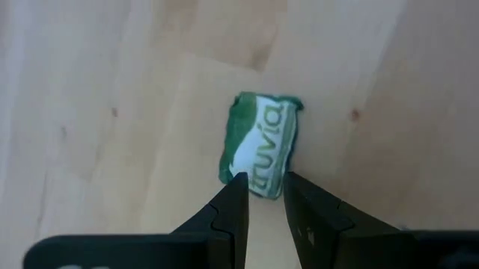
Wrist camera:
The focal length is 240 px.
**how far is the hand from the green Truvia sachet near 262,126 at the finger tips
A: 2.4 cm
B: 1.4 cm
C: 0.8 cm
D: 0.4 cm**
A

